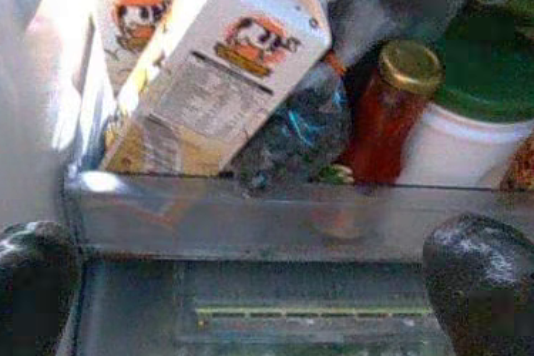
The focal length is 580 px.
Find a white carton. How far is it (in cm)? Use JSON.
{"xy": [244, 29], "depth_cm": 28.5}
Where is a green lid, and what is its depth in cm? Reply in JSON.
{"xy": [497, 80], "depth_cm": 35.1}
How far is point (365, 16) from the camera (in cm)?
33.1
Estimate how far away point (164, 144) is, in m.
0.353
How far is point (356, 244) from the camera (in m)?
0.428
